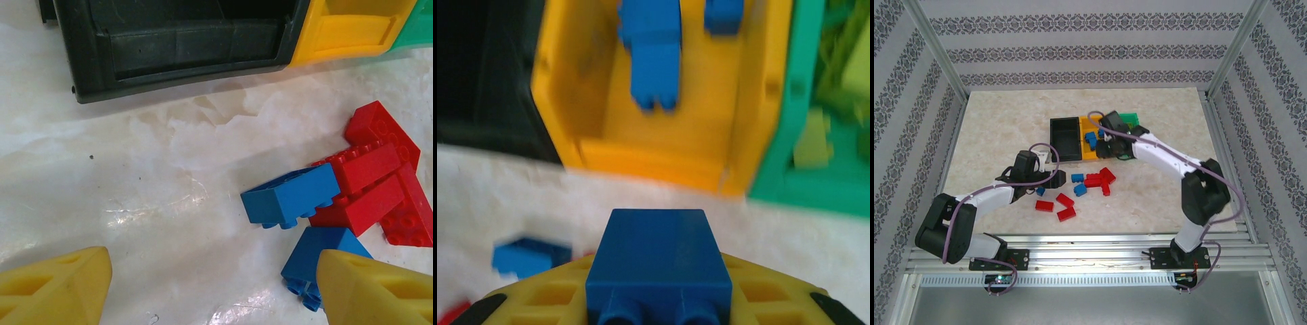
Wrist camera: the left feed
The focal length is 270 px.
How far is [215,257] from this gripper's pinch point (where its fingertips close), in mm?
56

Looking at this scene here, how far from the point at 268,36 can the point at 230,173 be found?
0.079 meters

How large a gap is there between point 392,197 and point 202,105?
0.144 meters

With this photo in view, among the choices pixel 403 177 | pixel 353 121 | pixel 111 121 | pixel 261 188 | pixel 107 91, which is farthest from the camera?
pixel 353 121

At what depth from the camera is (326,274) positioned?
0.087 m

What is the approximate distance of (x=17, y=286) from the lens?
7.0cm

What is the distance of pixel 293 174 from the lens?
180 mm

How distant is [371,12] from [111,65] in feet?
0.717

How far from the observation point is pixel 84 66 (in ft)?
0.316

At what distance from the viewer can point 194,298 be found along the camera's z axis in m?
0.138

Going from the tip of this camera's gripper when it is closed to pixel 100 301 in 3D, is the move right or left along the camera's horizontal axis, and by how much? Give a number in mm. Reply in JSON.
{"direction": "left", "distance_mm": 38}

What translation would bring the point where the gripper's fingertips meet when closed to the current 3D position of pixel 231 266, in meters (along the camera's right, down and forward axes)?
(0.010, 0.023, 0.057)

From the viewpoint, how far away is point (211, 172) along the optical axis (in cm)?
15.7

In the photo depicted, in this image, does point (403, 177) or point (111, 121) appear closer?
point (111, 121)

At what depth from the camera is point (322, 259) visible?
0.296 feet

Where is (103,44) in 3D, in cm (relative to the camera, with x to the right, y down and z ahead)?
(-3.9, -4.3, 9.6)

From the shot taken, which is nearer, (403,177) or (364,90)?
(403,177)

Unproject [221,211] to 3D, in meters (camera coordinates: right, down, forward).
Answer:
(0.006, 0.027, 0.155)

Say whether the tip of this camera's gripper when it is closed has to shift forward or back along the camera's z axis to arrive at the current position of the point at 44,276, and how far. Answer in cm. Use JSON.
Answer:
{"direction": "back", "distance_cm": 2.3}

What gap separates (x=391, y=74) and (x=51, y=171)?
1.049 ft

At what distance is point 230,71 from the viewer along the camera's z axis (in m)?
0.139

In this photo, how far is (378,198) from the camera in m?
0.174

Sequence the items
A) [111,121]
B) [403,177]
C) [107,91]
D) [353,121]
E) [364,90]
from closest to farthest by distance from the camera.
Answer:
[107,91]
[111,121]
[403,177]
[353,121]
[364,90]

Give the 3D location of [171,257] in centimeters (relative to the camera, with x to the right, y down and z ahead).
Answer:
(-2.1, 4.8, 13.7)

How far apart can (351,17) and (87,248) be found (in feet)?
0.662

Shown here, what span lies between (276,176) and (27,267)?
0.143 metres

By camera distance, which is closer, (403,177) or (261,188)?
(261,188)
